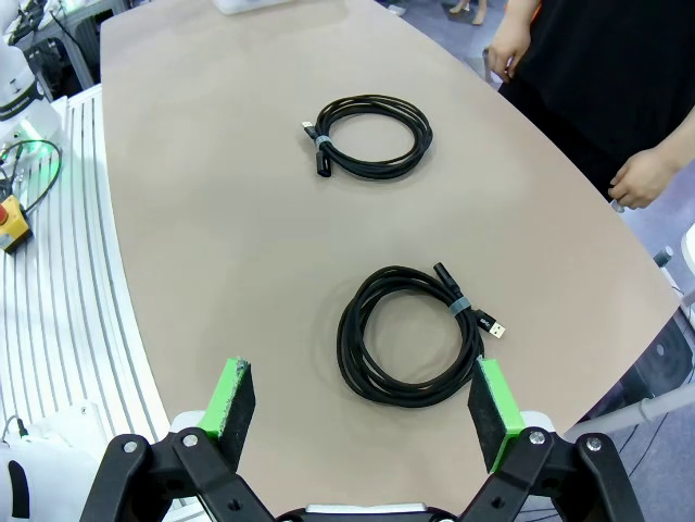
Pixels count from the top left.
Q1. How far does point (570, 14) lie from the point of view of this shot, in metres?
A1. about 0.478 m

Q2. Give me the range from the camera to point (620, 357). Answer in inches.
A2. about 14.1 in

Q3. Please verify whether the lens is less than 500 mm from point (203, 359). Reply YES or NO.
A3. YES

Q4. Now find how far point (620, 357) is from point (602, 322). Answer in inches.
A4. about 1.8 in

